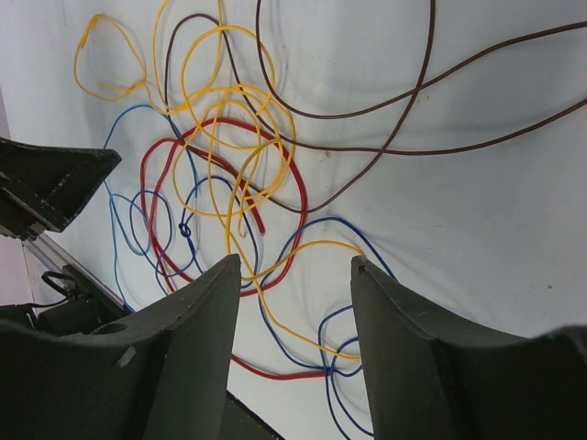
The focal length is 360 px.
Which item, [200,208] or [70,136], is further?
[70,136]

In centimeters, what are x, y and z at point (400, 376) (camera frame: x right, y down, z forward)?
(2.2, 3.3, 7.6)

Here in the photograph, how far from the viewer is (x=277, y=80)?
0.710 ft

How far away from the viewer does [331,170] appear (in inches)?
8.22

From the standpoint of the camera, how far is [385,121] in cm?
18.1

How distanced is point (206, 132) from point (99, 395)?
0.228 meters

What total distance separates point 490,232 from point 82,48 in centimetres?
39.3

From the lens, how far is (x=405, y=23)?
0.538ft

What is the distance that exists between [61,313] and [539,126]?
1.674 feet

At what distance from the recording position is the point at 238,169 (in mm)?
256

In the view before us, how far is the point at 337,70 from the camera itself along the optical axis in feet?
0.627

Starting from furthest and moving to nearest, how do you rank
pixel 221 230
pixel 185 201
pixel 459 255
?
1. pixel 185 201
2. pixel 221 230
3. pixel 459 255

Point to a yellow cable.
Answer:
(319, 242)

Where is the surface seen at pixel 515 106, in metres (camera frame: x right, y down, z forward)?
(0.090, -0.048, 0.146)

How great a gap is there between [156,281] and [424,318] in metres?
0.347

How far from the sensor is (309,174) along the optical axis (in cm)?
21.9

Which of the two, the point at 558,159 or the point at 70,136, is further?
the point at 70,136

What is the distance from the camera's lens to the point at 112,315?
0.446m
